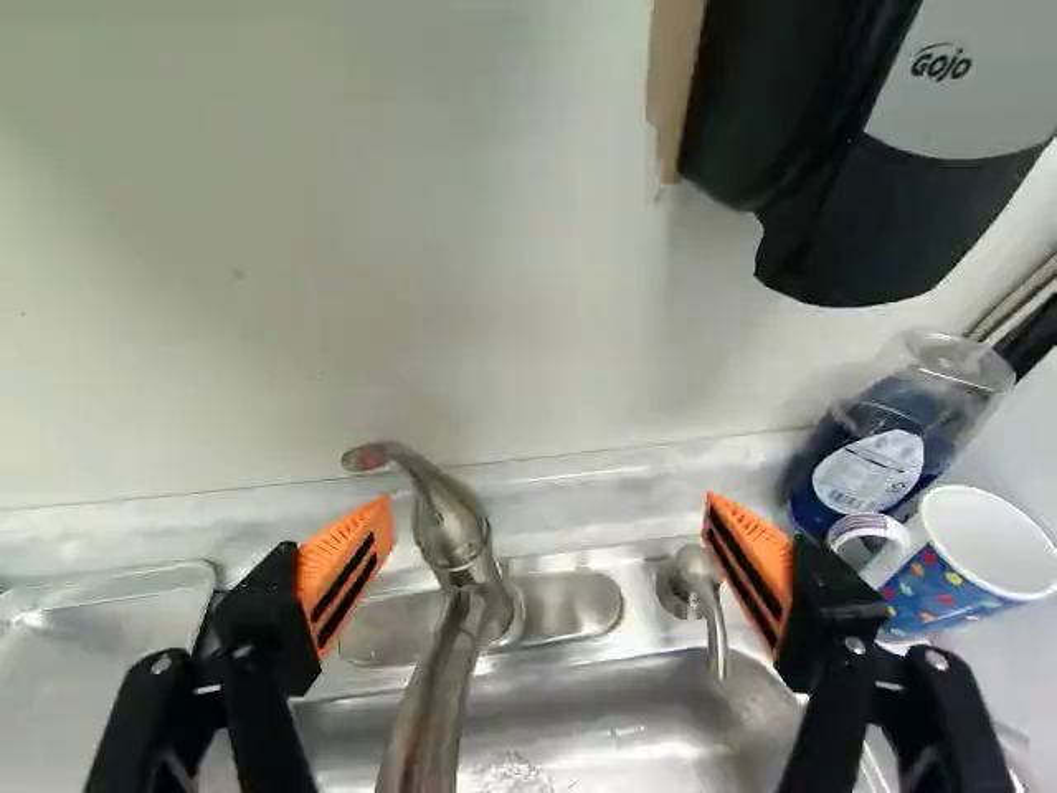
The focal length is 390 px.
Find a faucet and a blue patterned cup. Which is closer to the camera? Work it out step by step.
Faucet: at (450, 524), depth: about 24.1 cm
Blue patterned cup: at (970, 557), depth: about 27.1 cm
Depths: 24.1 < 27.1
Closer: faucet
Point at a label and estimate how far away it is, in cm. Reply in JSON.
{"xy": [867, 474], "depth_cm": 32.1}
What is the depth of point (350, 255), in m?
0.223
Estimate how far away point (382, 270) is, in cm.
23.2
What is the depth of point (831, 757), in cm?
8.0
